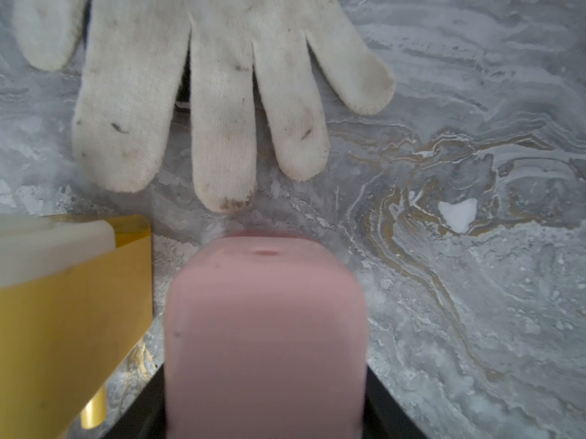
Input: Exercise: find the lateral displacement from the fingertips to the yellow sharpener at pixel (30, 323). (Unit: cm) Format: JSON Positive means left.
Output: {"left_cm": 6.2}
